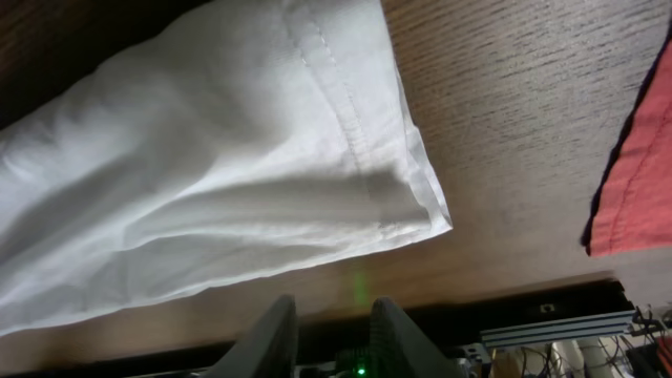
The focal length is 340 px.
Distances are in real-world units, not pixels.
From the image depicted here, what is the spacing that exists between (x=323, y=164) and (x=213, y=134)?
4.1 cm

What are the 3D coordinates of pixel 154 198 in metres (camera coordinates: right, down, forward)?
(-0.069, 0.004, 0.132)

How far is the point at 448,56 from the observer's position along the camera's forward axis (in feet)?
0.36

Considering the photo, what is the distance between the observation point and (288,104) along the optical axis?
108mm

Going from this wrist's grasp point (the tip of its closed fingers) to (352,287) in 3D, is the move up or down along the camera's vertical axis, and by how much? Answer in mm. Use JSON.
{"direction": "down", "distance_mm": 36}

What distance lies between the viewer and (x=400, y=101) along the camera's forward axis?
0.382 ft

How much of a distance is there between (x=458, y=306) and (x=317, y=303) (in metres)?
0.11

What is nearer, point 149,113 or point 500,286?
point 149,113

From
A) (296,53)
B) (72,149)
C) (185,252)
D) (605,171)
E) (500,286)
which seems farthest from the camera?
(500,286)

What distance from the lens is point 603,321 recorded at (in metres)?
0.24

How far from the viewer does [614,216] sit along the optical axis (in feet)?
0.56

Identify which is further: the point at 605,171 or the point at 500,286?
the point at 500,286

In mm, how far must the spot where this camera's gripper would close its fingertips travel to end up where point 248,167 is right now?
60

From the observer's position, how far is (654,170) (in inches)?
5.67

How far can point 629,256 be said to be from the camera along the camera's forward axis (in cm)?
20.7

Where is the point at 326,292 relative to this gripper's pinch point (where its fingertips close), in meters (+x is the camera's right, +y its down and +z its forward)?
(-0.005, 0.041, 0.154)

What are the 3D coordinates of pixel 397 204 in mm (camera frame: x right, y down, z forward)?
(27, 7, 145)

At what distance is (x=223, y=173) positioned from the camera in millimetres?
125

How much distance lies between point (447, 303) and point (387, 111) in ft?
0.66

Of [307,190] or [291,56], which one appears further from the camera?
[307,190]

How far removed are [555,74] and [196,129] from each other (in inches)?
4.81

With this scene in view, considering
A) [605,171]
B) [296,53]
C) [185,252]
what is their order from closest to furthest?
[296,53]
[605,171]
[185,252]

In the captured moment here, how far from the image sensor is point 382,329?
3.01 inches

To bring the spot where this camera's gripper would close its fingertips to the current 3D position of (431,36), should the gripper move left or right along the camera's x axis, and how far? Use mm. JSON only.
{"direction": "right", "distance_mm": 30}

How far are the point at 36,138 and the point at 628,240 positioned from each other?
28.0 cm

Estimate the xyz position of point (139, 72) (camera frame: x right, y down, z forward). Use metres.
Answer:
(-0.059, -0.035, 0.103)

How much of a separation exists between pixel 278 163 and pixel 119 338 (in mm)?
333
